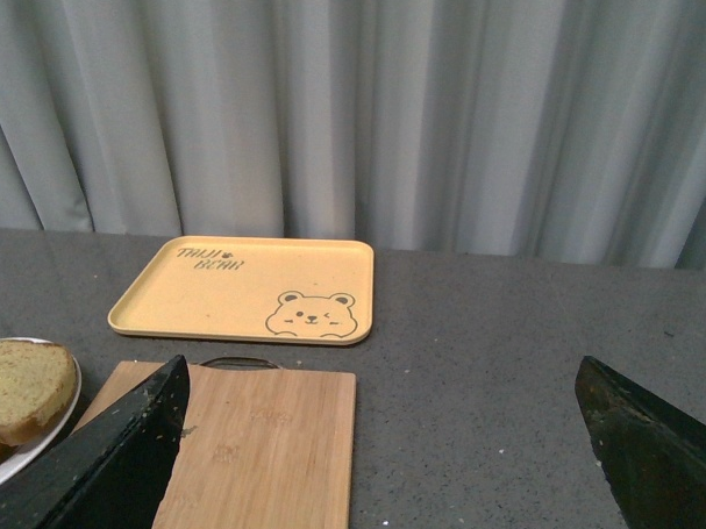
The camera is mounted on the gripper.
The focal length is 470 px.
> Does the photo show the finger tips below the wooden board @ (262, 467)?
no
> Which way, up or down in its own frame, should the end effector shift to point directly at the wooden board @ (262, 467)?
down
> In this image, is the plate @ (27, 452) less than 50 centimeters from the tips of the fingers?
yes
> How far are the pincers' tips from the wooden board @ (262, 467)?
about 30.5 centimeters
